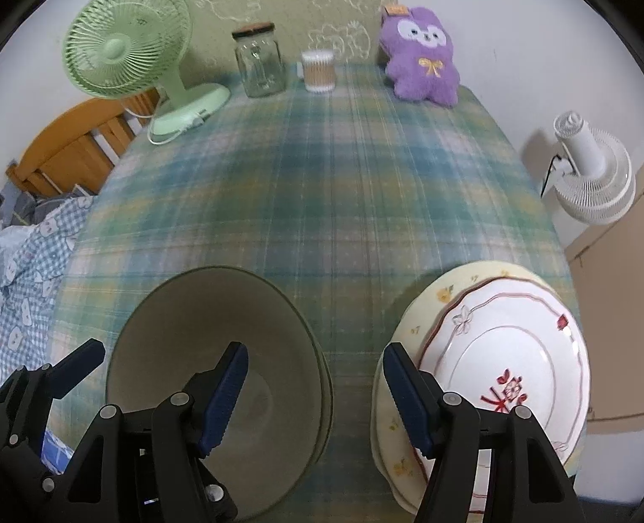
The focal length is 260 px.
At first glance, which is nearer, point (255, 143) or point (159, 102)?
point (255, 143)

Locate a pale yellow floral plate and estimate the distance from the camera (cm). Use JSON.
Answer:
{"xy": [439, 295], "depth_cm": 16.8}

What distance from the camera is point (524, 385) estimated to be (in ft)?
0.472

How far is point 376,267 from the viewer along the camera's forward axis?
22.9 centimetres

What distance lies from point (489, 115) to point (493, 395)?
48.5cm

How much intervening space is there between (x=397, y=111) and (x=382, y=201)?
0.205 meters

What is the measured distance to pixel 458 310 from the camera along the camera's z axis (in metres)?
0.156

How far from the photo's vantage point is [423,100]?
0.373m

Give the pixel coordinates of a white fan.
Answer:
(591, 177)

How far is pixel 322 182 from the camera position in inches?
11.00

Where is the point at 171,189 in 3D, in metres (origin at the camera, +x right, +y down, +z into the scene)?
(-0.198, -0.099, 0.296)

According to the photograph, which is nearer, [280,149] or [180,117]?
[280,149]

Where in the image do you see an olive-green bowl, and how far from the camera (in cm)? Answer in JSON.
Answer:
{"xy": [198, 329], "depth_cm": 13.9}

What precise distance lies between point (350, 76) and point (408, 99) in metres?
0.140

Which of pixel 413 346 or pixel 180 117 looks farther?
pixel 180 117

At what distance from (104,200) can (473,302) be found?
0.502 m

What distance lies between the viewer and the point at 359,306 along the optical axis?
21.3 cm

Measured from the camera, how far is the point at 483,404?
0.144m

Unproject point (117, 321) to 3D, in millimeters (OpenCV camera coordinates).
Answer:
(-224, 61, 214)

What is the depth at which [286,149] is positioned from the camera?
0.311 m
